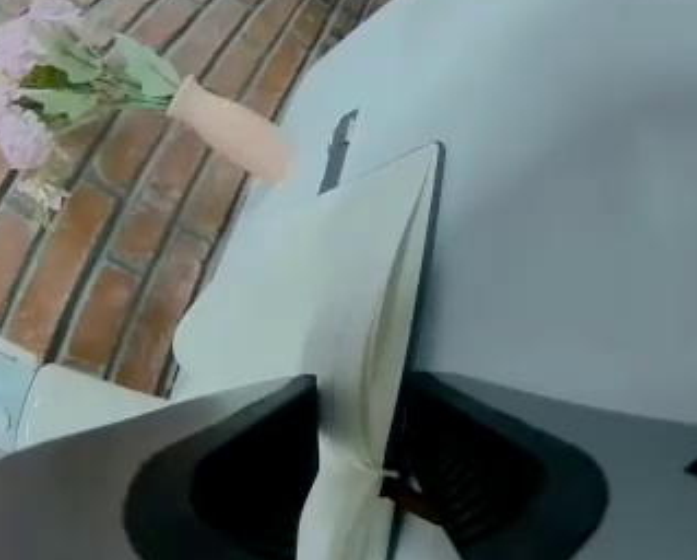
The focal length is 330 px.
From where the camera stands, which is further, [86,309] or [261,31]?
[261,31]

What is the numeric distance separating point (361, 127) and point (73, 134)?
323mm

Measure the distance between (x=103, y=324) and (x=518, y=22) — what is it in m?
0.445

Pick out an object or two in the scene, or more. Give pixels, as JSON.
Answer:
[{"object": "notebook", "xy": [324, 292]}]

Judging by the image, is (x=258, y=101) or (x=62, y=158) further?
(x=258, y=101)

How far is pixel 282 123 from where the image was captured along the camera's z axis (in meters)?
0.429

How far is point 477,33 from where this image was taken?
0.169 metres

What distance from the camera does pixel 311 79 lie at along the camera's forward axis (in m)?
0.407

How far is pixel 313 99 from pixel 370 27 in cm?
11.4

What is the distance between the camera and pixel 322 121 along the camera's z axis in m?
0.298

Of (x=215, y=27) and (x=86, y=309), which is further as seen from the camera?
(x=215, y=27)

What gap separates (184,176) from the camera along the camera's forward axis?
0.364 m

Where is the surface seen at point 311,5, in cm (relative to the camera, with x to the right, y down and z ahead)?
(-7.7, -50.5, 47.9)

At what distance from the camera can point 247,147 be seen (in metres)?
0.301

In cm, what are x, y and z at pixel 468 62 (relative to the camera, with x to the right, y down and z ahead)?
(7.5, -13.3, 16.8)

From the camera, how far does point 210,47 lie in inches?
14.68

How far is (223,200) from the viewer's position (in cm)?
39.5

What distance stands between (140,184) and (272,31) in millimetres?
331
